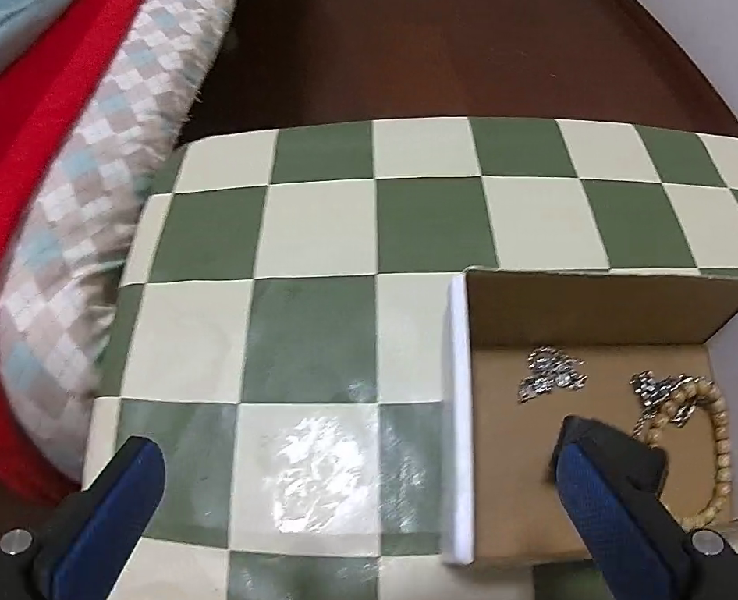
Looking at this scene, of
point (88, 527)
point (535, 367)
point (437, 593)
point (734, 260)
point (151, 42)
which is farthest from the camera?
point (151, 42)

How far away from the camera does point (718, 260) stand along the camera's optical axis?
0.283 m

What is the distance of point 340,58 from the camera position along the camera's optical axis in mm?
1183

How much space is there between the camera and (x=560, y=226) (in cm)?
30.2

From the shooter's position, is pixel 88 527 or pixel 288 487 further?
pixel 288 487

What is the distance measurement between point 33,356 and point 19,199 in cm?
12.8

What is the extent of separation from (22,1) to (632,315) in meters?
0.714

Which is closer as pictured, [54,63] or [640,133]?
[640,133]

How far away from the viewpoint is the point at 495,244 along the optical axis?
0.972 ft

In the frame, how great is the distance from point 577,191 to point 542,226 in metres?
0.048

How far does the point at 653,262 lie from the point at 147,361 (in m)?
0.335

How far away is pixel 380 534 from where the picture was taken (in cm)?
21.5

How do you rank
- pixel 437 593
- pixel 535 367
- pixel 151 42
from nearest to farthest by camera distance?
pixel 437 593 < pixel 535 367 < pixel 151 42

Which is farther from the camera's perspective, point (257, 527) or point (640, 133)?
point (640, 133)

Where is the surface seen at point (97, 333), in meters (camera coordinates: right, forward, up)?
(-0.191, 0.298, -0.024)

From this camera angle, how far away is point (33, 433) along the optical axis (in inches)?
11.19

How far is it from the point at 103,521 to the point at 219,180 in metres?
0.303

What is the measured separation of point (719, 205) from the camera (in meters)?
0.308

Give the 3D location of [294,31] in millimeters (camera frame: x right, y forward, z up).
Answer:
(-223, 1282, 817)

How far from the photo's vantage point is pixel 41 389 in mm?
271

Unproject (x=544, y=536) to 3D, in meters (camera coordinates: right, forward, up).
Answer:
(0.088, 0.207, -0.118)

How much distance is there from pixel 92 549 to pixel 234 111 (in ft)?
3.842

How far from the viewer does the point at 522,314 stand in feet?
0.754
